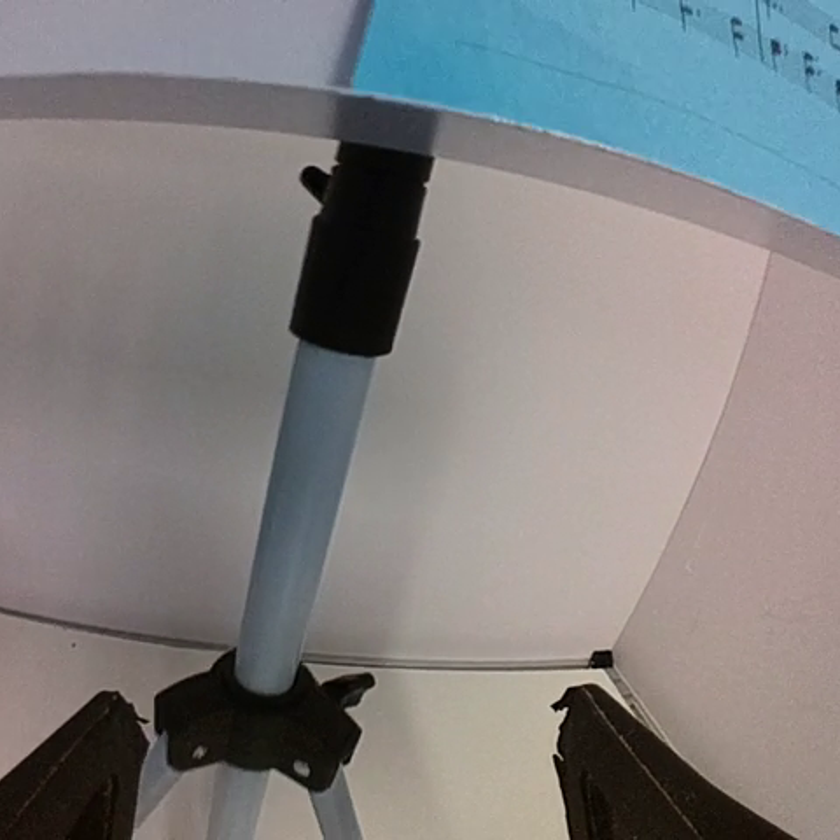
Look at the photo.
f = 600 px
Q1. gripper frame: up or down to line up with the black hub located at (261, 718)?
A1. down

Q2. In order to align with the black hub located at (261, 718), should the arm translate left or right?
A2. left

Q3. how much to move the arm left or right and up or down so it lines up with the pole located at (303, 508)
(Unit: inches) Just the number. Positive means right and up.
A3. [-0.4, 0.2]

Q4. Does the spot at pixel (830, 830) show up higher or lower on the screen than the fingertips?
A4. lower

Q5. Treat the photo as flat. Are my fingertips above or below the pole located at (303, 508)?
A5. below

